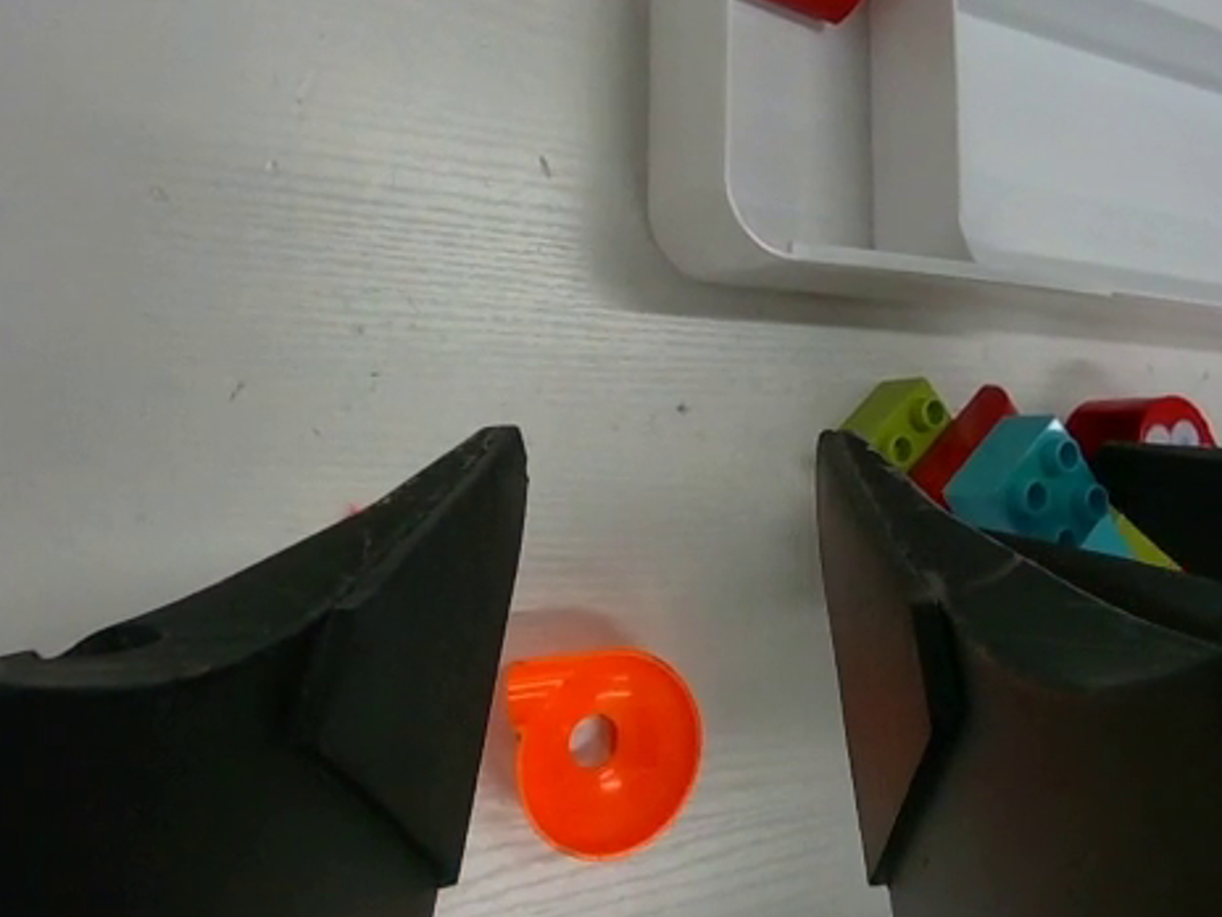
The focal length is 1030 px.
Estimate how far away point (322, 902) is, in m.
0.076
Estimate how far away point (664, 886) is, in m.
0.260
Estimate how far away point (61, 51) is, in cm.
21.2
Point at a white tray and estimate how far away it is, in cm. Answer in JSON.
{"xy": [1160, 111], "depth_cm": 39.1}
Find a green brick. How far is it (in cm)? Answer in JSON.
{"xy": [904, 415], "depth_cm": 29.2}
